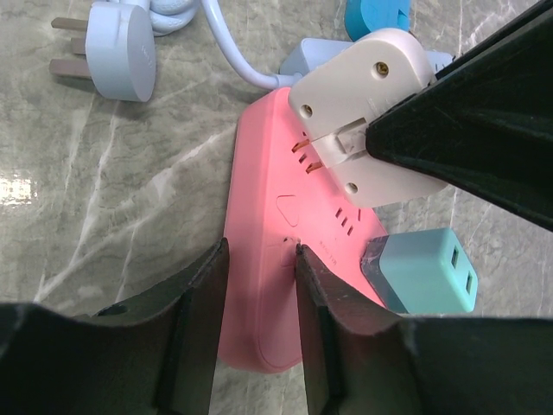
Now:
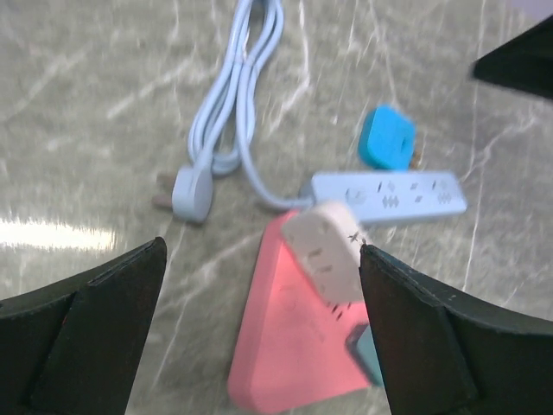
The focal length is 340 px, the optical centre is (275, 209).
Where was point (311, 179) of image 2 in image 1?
[299, 46]
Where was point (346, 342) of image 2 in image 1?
[361, 263]
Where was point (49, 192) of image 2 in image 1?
out of view
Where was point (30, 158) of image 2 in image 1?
out of view
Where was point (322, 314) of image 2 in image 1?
[332, 229]
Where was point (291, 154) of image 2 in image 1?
[264, 16]
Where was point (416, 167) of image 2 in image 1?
hidden
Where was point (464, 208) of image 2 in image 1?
hidden
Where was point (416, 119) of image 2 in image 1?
out of view
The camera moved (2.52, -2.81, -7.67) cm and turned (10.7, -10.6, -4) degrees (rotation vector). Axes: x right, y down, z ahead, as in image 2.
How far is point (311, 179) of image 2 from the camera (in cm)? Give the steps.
Match in image 1: (299, 46)
Lens distortion: small
Without the rotation = (299, 46) rotated by (-10.7, 10.6, 4) degrees = (369, 119)
Shift in y = 119 - 179 = -60 px
Pixels from centre = 119 - 209 = -90 px
Depth = (focal length × move down - pixels from centre × move ahead) / shift = (340 × (-2.81) - (-90) × (-7.67)) / (-60) = (-955.4 - 690.3) / (-60) = -1645.7 / (-60) = 27.4 cm
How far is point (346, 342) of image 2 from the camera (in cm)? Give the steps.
Match in image 1: (361, 263)
Lens distortion: small
Without the rotation = (361, 263) rotated by (-10.7, 10.6, 4) degrees = (432, 346)
Shift in x = 432 - 346 = 86 px
Pixels from centre = 432 - 275 = 157 px
Depth = (focal length × move right - pixels from centre × move ahead) / shift = (340 × 2.52 - 157 × (-7.67)) / 86 = (856.8 - (-1204.19)) / 86 = 2060.99 / 86 = 24.0 cm
